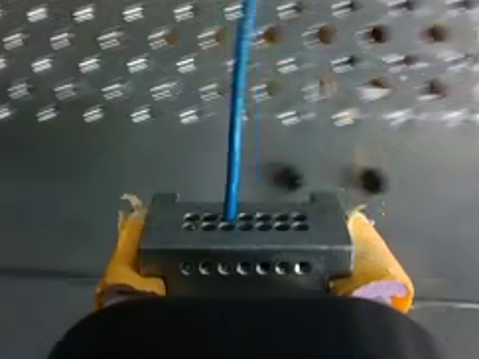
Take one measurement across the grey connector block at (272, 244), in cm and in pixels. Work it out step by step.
Real size ≈ 4.2 cm
Edge pixels: (140, 244), (349, 244)
Apparent size = 349 - 140 = 209 px
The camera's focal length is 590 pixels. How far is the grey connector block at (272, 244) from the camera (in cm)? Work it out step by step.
Distance = focal length · real size / apparent size = 590 · 4.2 / 209 = 11.9 cm
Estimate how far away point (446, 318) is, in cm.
22.5
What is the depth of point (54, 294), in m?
0.253
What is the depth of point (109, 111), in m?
0.237
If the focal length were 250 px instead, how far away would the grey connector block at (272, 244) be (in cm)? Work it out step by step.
Distance = focal length · real size / apparent size = 250 · 4.2 / 209 = 5.0 cm
